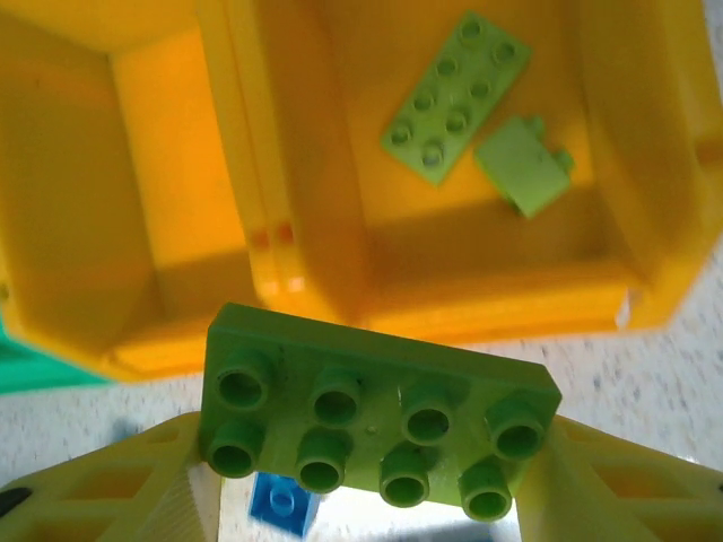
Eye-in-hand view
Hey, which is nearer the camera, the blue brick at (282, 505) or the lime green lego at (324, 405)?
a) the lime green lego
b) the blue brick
a
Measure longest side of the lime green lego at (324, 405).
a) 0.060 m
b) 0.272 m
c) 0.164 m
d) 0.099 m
a
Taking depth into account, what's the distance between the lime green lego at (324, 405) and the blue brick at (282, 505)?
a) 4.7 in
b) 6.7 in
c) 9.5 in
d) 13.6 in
b
